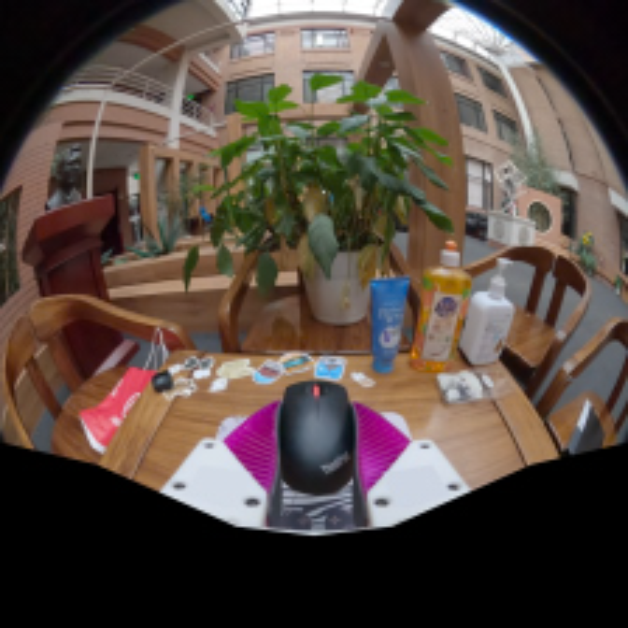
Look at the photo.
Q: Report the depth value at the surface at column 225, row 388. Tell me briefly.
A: About 37.1 cm.
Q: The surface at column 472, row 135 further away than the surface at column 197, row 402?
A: Yes.
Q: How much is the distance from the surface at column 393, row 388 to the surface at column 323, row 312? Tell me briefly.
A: It's about 50.7 cm.
